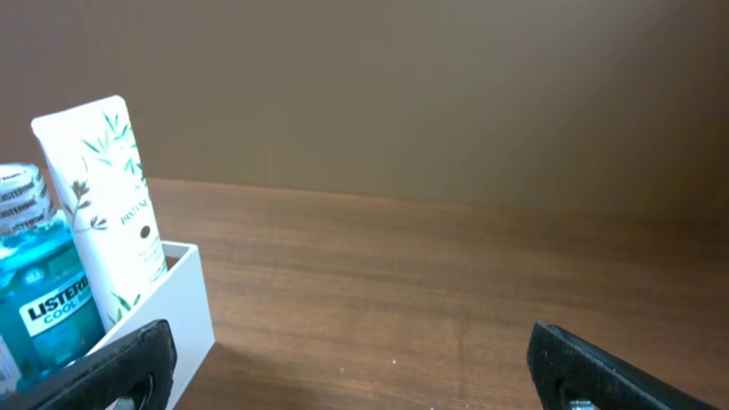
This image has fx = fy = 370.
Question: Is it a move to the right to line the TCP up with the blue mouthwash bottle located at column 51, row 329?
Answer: nope

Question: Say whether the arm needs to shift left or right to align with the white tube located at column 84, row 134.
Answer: Hmm, left.

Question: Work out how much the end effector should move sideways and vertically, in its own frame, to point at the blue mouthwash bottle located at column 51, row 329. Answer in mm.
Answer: You'd move 202 millimeters left and 102 millimeters down.

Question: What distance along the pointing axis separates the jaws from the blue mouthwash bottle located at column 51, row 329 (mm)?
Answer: Close to 109 millimeters.

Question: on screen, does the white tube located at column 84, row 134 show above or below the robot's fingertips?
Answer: The white tube located at column 84, row 134 appears above the robot's fingertips in the photo.

